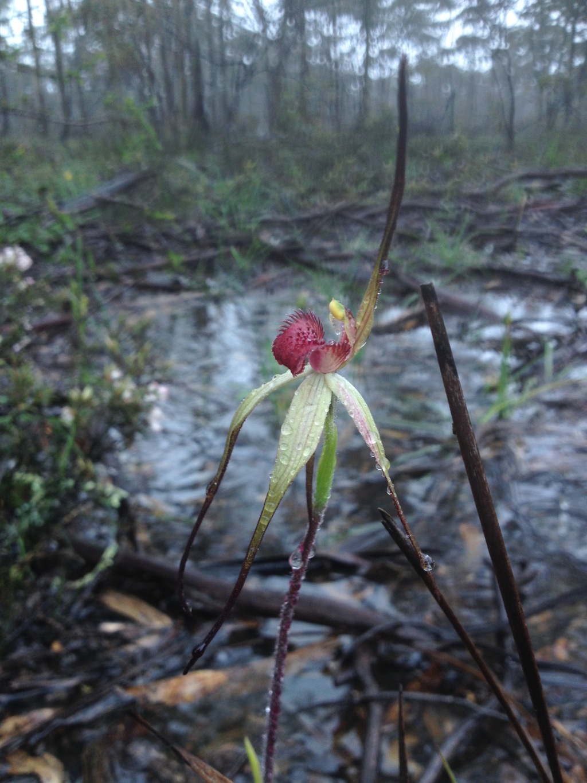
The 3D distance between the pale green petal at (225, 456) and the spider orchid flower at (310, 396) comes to 1.6cm.
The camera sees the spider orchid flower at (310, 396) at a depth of 10.6cm.
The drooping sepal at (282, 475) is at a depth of 9.8cm.
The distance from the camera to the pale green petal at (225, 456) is 10.1cm.
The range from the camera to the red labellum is 11.2cm.
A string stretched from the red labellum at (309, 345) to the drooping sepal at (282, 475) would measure 2.4cm.
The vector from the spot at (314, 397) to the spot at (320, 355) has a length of 0.7cm.
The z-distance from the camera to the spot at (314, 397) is 10.6cm.
